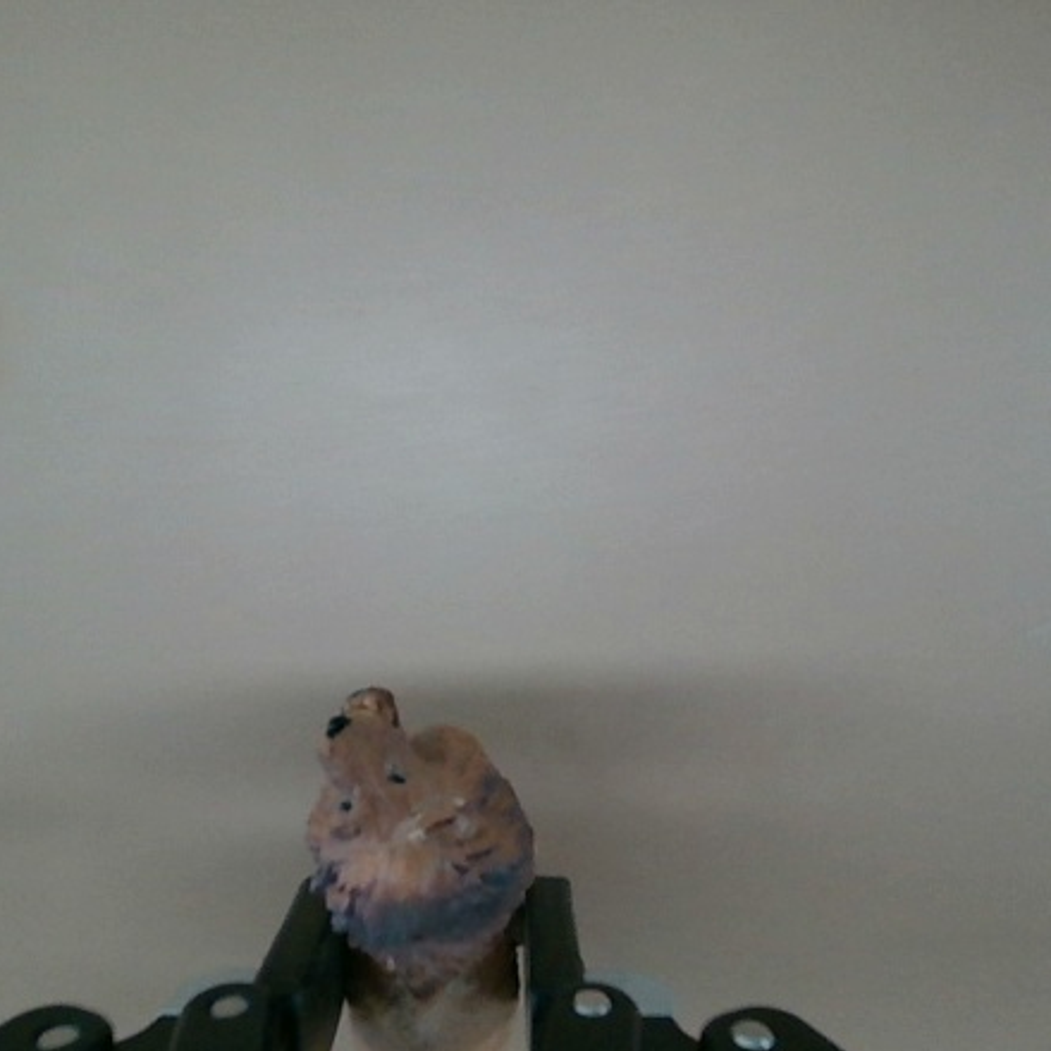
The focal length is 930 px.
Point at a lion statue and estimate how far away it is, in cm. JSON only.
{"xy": [419, 870], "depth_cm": 12.8}
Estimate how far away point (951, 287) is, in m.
0.33
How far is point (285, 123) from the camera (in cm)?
32.0
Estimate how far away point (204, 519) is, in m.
0.33
